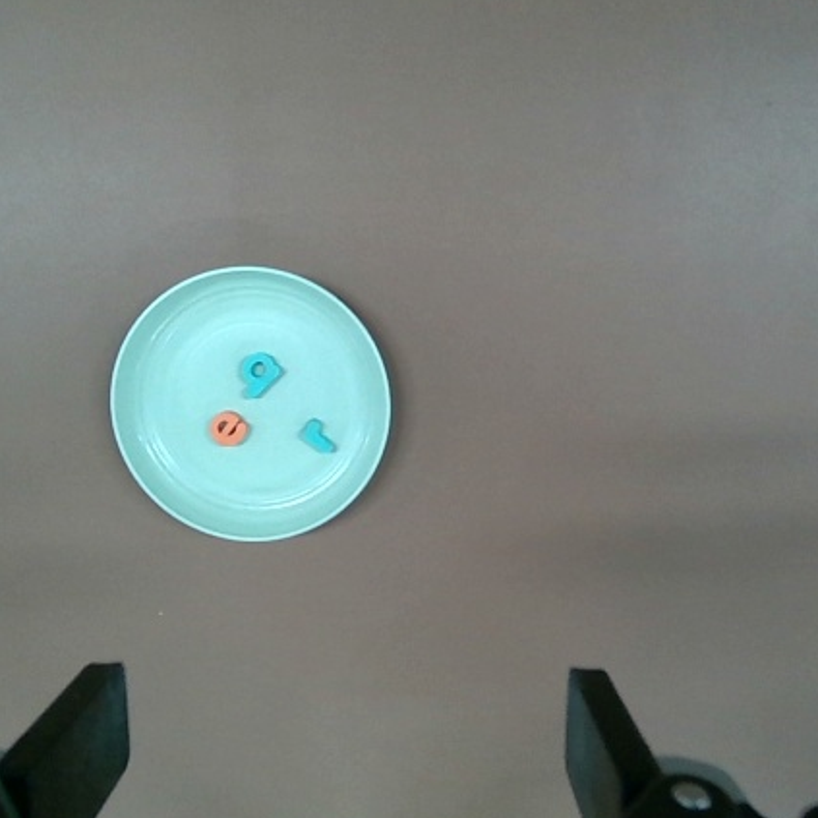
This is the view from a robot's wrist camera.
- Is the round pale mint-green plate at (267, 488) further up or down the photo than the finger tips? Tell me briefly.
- In the photo, the round pale mint-green plate at (267, 488) appears further up.
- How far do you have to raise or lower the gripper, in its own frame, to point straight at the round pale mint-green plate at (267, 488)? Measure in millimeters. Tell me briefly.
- It's 43 mm down.
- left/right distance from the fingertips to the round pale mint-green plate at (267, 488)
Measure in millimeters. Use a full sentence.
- The TCP must translate sideways to align with the round pale mint-green plate at (267, 488), by 87 mm left.
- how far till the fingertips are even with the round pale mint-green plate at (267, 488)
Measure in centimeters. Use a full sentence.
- The approach-axis offset between the TCP and the round pale mint-green plate at (267, 488) is 39.7 cm.
